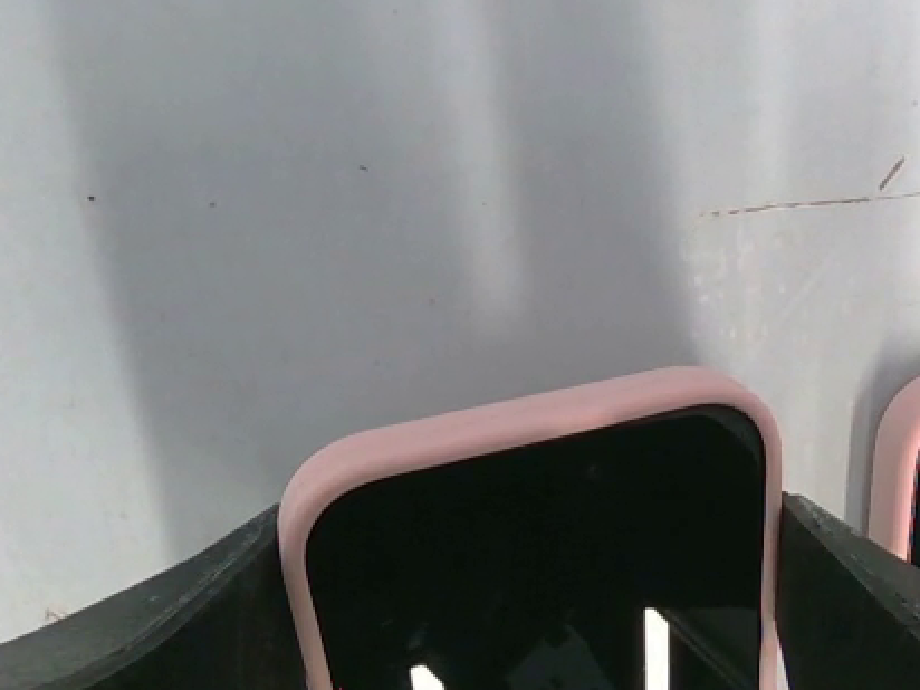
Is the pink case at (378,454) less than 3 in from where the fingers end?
yes
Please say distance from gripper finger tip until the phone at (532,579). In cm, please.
2.0
